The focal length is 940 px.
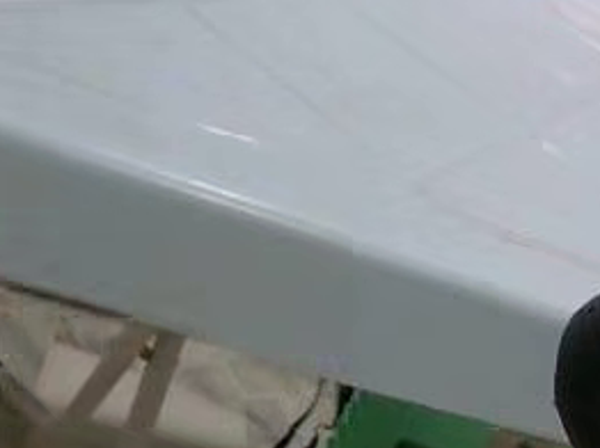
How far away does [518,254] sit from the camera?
0.264 m

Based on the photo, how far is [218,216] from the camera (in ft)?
0.728

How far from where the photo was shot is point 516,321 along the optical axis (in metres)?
0.241

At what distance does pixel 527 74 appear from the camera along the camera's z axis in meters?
0.440

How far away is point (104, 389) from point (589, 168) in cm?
55.7

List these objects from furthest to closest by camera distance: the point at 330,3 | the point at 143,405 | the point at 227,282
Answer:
1. the point at 143,405
2. the point at 330,3
3. the point at 227,282

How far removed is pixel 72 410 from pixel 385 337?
26.86 inches

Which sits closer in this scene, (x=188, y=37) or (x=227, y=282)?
(x=227, y=282)

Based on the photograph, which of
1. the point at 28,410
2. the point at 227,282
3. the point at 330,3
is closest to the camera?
the point at 227,282

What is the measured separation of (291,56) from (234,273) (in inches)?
5.01

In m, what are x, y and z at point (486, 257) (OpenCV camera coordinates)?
(0.049, 0.009, 0.254)

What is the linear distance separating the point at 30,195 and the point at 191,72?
84 millimetres

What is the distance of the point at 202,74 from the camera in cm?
28.3

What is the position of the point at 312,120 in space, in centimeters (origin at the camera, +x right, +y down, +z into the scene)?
(0.4, -3.2, 28.8)

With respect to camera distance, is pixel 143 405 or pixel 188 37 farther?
pixel 143 405

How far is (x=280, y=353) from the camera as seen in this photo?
0.236 meters

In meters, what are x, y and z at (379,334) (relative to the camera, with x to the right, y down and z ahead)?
(0.020, 0.028, 0.237)

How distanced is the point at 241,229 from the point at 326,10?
203 millimetres

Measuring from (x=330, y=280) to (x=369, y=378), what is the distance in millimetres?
30

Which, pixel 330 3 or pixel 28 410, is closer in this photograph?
pixel 330 3

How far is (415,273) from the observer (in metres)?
0.235

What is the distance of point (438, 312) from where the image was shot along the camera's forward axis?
237 mm

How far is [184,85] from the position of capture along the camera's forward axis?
0.885ft
